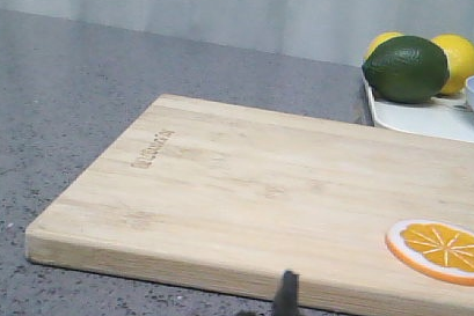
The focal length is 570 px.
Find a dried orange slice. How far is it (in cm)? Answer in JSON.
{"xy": [445, 251], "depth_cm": 27.8}
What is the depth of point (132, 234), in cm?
26.0
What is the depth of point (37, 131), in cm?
39.7
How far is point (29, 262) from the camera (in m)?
0.26
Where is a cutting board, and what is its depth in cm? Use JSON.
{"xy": [213, 196], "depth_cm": 30.7}
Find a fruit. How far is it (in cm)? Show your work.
Pixel: (405, 68)
Edges: (381, 42), (434, 96)
Size in pixels = sqrt((434 - 381)^2 + (96 - 42)^2) = 76 px
Real size: about 7.7 cm
Distance = focal length * real size / size in pixels = 570 * 7.7 / 76 = 57.8 cm
